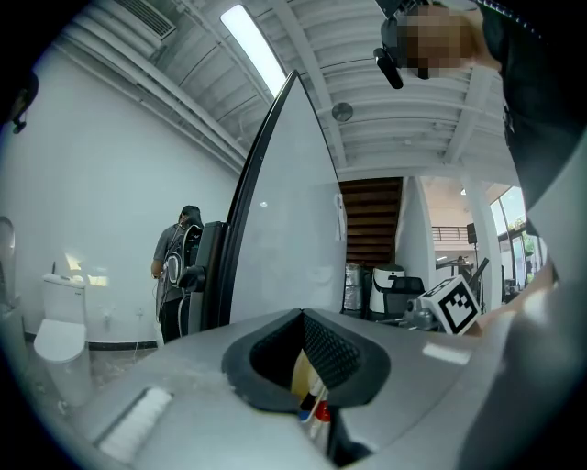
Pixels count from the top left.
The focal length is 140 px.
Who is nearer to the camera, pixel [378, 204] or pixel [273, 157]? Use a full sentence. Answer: Out of pixel [378, 204] and pixel [273, 157], closest to the camera is pixel [273, 157].
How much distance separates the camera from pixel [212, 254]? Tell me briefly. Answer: The camera depth at pixel [212, 254] is 4.7 inches.
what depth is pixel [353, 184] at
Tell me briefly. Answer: Pixel [353, 184] has a depth from the camera of 90.4 inches.
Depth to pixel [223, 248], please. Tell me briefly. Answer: Pixel [223, 248] sits 5.1 inches from the camera.
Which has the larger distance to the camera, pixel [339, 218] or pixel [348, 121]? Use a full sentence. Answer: Seen from the camera, of pixel [339, 218] and pixel [348, 121] the further one is pixel [348, 121].
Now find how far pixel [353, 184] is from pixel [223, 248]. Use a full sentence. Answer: A straight line from pixel [223, 248] to pixel [353, 184] would be 102.9 inches long.
